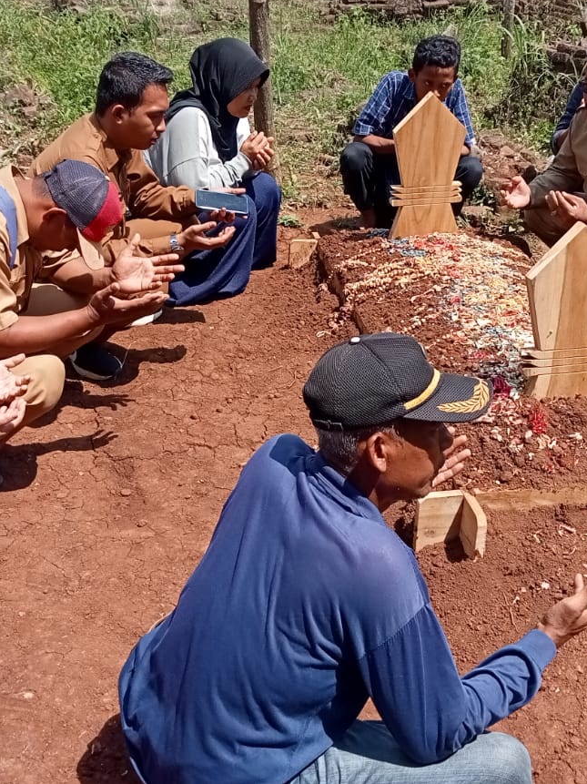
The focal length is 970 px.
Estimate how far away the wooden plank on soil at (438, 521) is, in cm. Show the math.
Edge pixels: (461, 491), (415, 552)
True size ≈ 28.2 cm
Apparent size = sqrt((461 - 415)^2 + (552 - 491)^2) = 76 px
Distance = focal length * true size / apparent size = 970 * 28.2 / 76 = 359.9 cm
